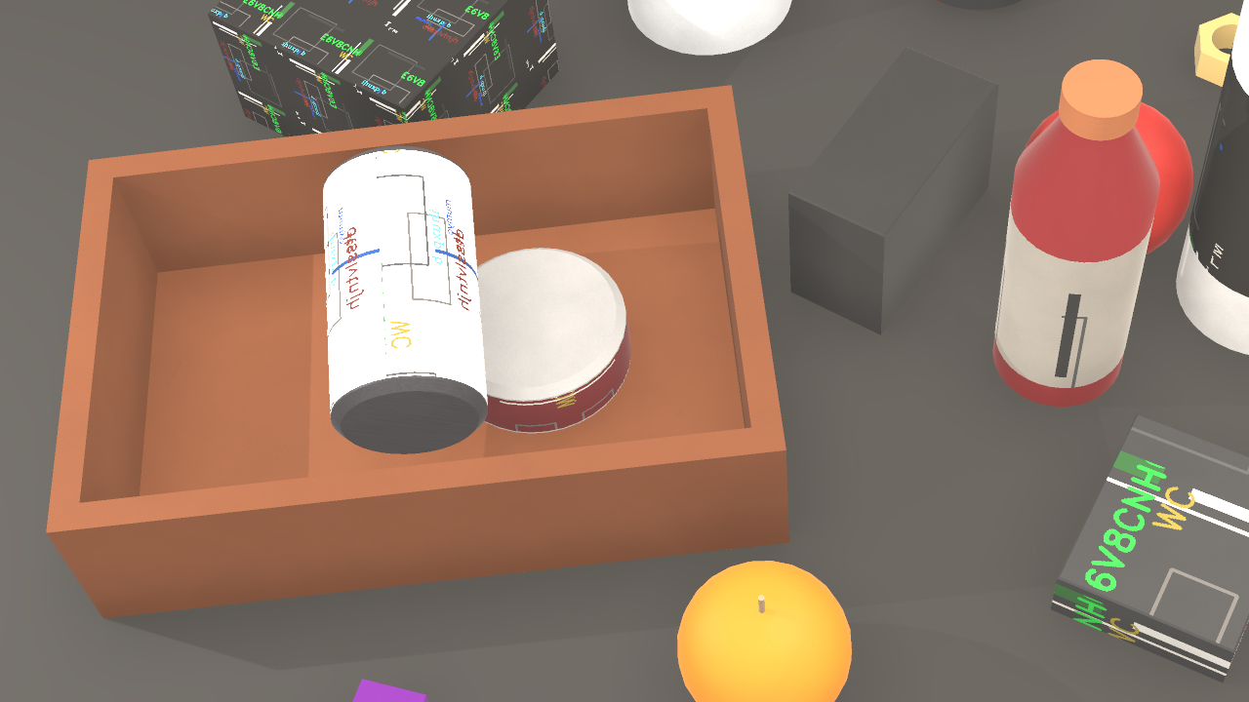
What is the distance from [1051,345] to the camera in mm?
817

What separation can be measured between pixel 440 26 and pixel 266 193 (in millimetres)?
116

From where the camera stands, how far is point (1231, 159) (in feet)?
2.56

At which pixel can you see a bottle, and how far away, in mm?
(1076, 241), 757 mm

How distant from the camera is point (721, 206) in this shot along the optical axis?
2.751 ft

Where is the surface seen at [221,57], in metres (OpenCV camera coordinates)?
(-0.216, -0.158, 1.025)

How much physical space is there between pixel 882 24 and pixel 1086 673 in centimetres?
37.6

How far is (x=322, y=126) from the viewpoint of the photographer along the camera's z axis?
952 mm

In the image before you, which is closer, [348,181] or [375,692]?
[375,692]

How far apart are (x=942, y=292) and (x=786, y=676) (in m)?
0.24

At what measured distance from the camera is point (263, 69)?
94.4cm

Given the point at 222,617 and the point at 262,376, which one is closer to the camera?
the point at 222,617

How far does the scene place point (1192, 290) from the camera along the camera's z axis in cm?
85.9

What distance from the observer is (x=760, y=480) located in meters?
0.78

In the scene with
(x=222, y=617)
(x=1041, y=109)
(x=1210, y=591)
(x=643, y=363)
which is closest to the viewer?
(x=1210, y=591)

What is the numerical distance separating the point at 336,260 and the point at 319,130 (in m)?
0.16

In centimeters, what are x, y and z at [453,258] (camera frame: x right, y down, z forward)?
(-7.3, -3.9, 81.6)

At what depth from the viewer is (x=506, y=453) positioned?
86.0cm
